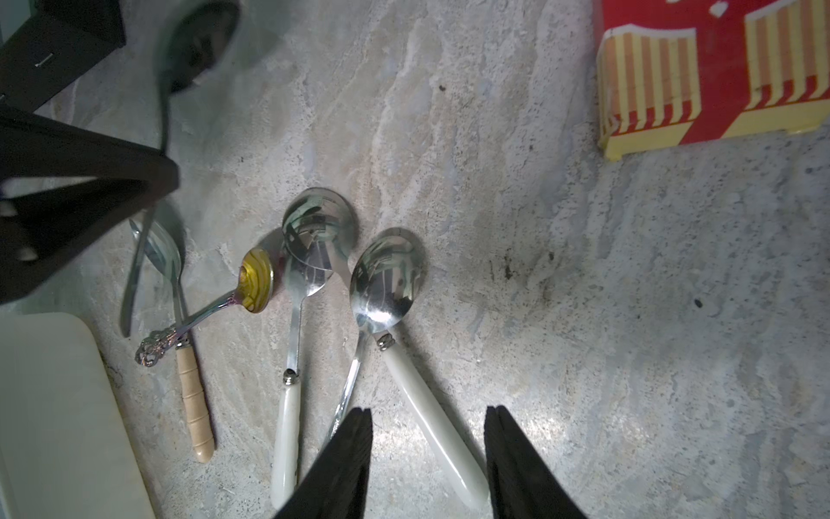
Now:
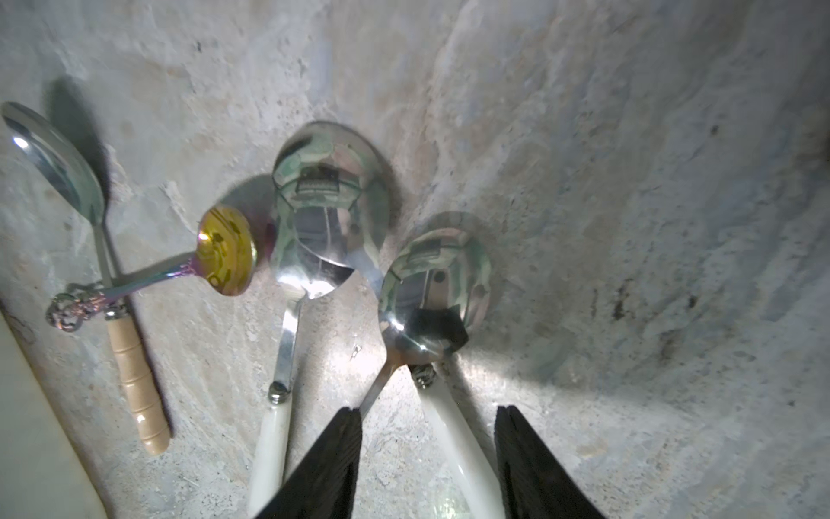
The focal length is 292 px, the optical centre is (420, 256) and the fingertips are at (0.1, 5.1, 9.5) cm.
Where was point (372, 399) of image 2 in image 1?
[359, 379]
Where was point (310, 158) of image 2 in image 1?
[303, 208]
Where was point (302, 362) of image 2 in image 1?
[308, 358]
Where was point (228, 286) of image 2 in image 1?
[257, 304]
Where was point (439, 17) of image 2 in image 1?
[371, 118]
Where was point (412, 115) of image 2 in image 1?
[363, 174]
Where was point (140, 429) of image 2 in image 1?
[193, 438]
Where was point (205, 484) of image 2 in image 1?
[239, 490]
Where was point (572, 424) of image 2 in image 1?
[499, 368]
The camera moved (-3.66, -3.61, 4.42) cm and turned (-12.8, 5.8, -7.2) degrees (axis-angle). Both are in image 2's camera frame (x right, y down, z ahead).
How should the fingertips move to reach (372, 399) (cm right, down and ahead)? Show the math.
Same point in image 1: (359, 379)
Lens distortion: small
With the camera's turn undone = (359, 379) rotated by (12.8, -5.8, 7.2) degrees = (322, 300)
Shift in y = 300 − 399 = -99 px
Pixels from centre = 300 − 256 = 44 px
Depth = (focal length × move down − pixels from centre × move ahead) / shift = (292 × (-3.61) − 44 × 4.42) / (-99) = (-1054.12 − 194.48) / (-99) = -1248.6 / (-99) = 12.6 cm
Right of the camera ≈ -2.1 cm
Down from the camera ≈ 5.7 cm
Offset = (right, down, depth) − fingertips = (-2.1, 5.7, 12.6) − (0.1, 5.1, 9.5) = (-2.2, 0.6, 3.1) cm
Between the fingers? no
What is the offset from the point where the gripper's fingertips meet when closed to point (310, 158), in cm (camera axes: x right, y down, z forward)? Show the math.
Same point in image 1: (303, 208)
Lens distortion: small
With the camera's turn undone = (303, 208) rotated by (12.8, -5.8, 7.2) degrees = (269, 114)
Shift in y = 114 − 158 = -44 px
Pixels from centre = 114 − 256 = -142 px
Depth = (focal length × move down − pixels from centre × move ahead) / shift = (292 × (-3.61) − (-142) × 4.42) / (-44) = (-1054.12 − (-627.64)) / (-44) = -426.48 / (-44) = 9.7 cm
Right of the camera ≈ -3.6 cm
Down from the camera ≈ -3.0 cm
Offset = (right, down, depth) − fingertips = (-3.6, -3.0, 9.7) − (0.1, 5.1, 9.5) = (-3.7, -8.1, 0.2) cm
Between the fingers? no
